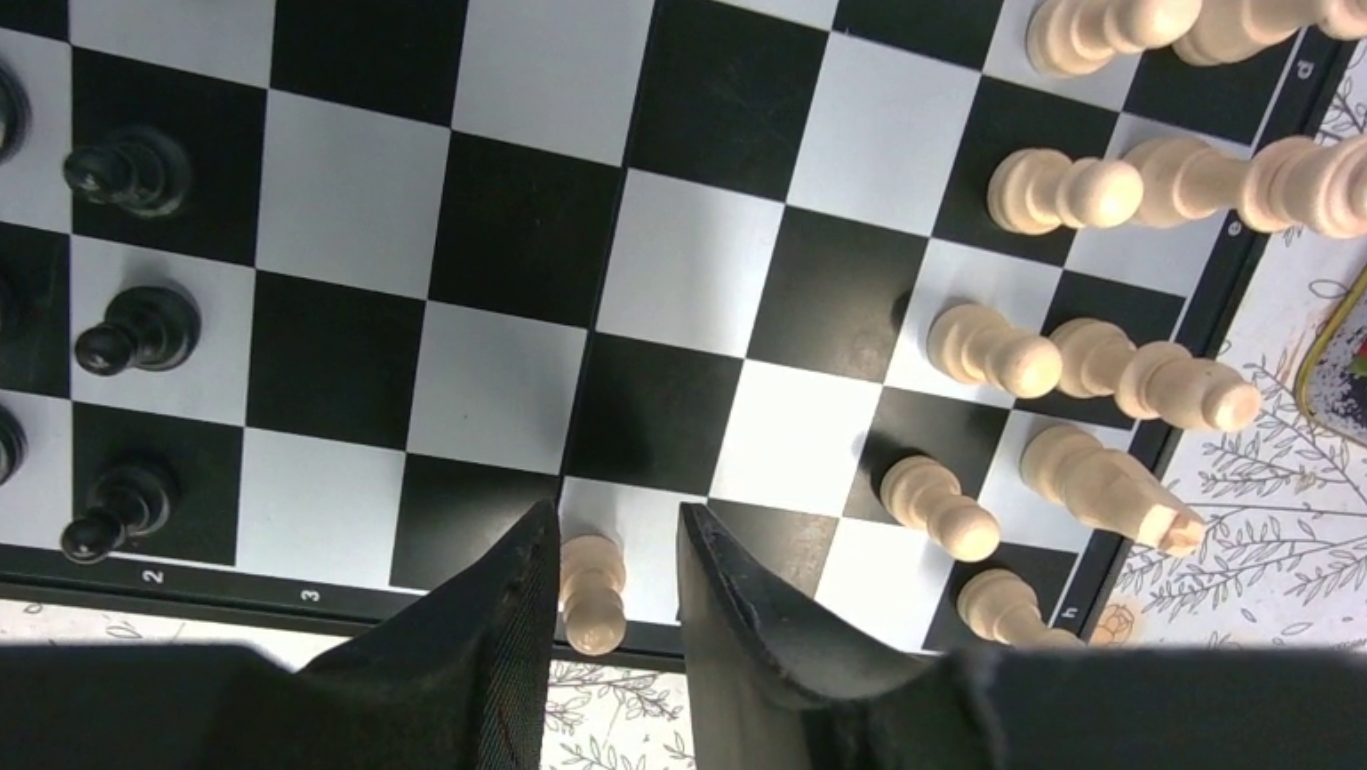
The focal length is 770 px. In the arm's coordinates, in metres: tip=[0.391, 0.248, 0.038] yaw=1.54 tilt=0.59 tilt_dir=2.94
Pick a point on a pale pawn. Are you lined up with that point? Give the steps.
Pale pawn: pixel (1127, 29)
Going straight down, the gripper lands at: (612, 488)
Offset right in the image ≈ 0.084 m
Offset up in the image ≈ 0.087 m
Image right, in the arm's axes = (cos(yaw), sin(yaw)) = (cos(1.54), sin(1.54)) = (0.031, 1.000)
Image up, in the arm's axes = (-sin(yaw), cos(yaw)) = (-1.000, 0.031)
Move = offset right × image right + offset up × image up = 0.084 × (0.031, 1.000) + 0.087 × (-1.000, 0.031) = (-0.084, 0.087) m
New position = tip + move = (0.391, 0.248) + (-0.084, 0.087) = (0.307, 0.335) m
Length of the move = √((-0.084)² + 0.087²) = 0.121 m
Lined up (within 0.02 m)? 0.121 ≥ 0.02, so no
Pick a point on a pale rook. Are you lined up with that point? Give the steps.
Pale rook: pixel (1079, 473)
Going straight down, the gripper lands at: (612, 488)
Offset right in the image ≈ 0.096 m
Offset up in the image ≈ 0.005 m
Image right, in the arm's axes = (cos(yaw), sin(yaw)) = (cos(1.54), sin(1.54)) = (0.031, 1.000)
Image up, in the arm's axes = (-sin(yaw), cos(yaw)) = (-1.000, 0.031)
Move = offset right × image right + offset up × image up = 0.096 × (0.031, 1.000) + 0.005 × (-1.000, 0.031) = (-0.002, 0.096) m
New position = tip + move = (0.391, 0.248) + (-0.002, 0.096) = (0.389, 0.344) m
Length of the move = √((-0.002)² + 0.096²) = 0.096 m
Lined up (within 0.02 m)? 0.096 ≥ 0.02, so no
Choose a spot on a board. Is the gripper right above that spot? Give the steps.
Board: pixel (582, 233)
Going straight down, the gripper lands at: (612, 488)
Offset right in the image ≈ -0.006 m
Offset up in the image ≈ 0.053 m
Image right, in the arm's axes = (cos(yaw), sin(yaw)) = (cos(1.54), sin(1.54)) = (0.031, 1.000)
Image up, in the arm's axes = (-sin(yaw), cos(yaw)) = (-1.000, 0.031)
Move = offset right × image right + offset up × image up = -0.006 × (0.031, 1.000) + 0.053 × (-1.000, 0.031) = (-0.053, -0.004) m
New position = tip + move = (0.391, 0.248) + (-0.053, -0.004) = (0.338, 0.244) m
Length of the move = √((-0.053)² + (-0.004)²) = 0.053 m
Lined up (within 0.02 m)? 0.053 ≥ 0.02, so no
